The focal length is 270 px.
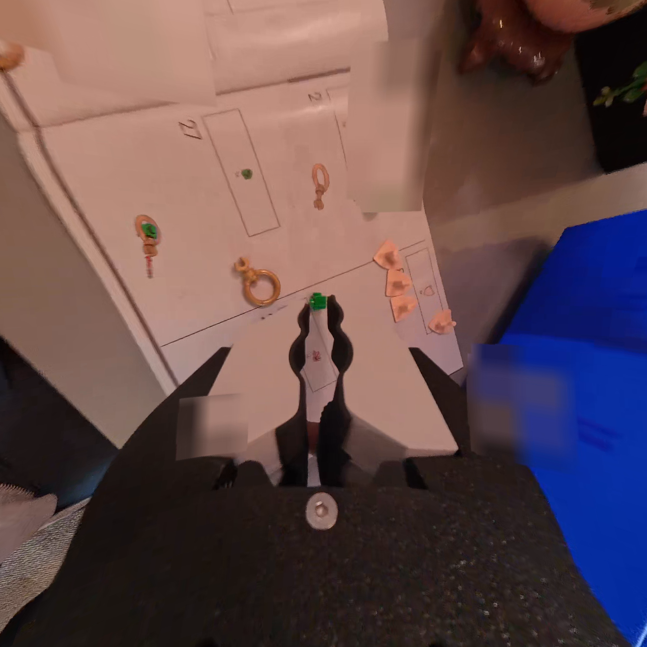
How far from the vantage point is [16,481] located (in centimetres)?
20.9

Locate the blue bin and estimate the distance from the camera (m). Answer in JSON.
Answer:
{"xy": [577, 315], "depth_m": 0.154}

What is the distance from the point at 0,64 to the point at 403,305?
20.5cm

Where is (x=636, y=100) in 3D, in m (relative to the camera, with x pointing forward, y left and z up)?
(0.177, -0.204, 0.145)

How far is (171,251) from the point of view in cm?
12.9

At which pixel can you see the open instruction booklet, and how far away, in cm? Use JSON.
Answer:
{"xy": [105, 168], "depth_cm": 11.7}

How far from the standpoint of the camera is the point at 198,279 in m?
0.135

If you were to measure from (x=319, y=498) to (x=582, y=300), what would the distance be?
0.618ft

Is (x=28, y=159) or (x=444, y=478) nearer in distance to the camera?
(x=444, y=478)

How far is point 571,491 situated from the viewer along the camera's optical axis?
0.118m

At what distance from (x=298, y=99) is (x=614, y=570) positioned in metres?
0.236

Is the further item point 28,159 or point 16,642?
point 28,159

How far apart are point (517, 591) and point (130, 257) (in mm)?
161

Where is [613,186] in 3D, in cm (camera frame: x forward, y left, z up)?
(21.9, -23.4, 11.1)

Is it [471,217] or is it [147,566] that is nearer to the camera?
[147,566]

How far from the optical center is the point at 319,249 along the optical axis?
152 mm

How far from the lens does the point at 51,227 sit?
11.5cm

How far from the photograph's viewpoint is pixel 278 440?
6.8 cm

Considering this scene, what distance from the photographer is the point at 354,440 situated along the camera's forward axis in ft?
0.231
